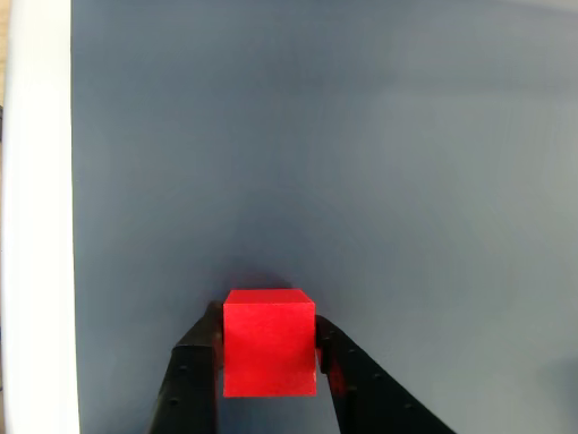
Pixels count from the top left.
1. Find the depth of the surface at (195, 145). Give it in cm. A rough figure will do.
Roughly 16 cm
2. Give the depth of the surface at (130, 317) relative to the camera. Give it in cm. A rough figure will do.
Roughly 15 cm
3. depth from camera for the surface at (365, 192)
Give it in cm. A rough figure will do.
Roughly 18 cm
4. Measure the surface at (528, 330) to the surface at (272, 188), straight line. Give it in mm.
Roughly 189 mm
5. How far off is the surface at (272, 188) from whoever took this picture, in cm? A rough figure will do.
Roughly 17 cm
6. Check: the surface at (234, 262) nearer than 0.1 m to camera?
No
